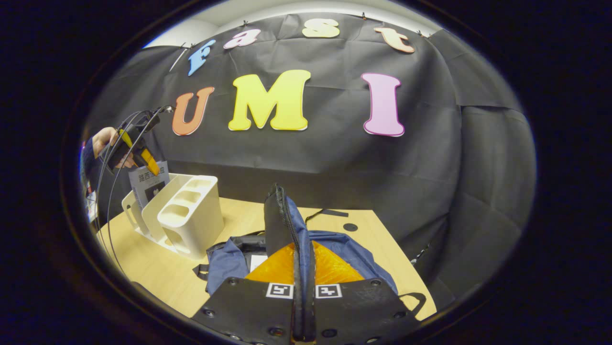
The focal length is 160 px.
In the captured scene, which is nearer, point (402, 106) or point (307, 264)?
point (307, 264)

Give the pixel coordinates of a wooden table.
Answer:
(143, 258)

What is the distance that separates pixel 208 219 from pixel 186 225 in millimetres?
107

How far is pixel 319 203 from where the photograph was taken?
66.1 centimetres

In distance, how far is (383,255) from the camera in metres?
0.390

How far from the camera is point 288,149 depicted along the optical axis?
1.935 ft

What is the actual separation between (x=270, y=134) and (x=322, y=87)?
301mm

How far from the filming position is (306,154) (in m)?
0.585

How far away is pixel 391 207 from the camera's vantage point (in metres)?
0.606

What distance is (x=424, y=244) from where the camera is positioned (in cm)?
59.6

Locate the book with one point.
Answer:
(150,184)

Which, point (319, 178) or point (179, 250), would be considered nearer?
point (179, 250)

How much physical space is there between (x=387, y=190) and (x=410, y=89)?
511mm

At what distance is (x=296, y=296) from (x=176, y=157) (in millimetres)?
954

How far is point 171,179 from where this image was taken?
1.373 feet

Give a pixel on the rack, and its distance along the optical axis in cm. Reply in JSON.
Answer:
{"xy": [191, 220], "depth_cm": 27.1}

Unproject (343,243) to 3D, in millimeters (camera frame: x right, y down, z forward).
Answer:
(110, 175, 397)

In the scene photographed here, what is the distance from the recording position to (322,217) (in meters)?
0.615

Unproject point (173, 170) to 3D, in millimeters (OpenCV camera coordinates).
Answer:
(-771, -109, 684)

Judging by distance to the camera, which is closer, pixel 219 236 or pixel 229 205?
pixel 219 236

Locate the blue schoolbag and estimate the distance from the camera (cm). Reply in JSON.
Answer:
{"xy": [229, 261], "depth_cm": 30.3}
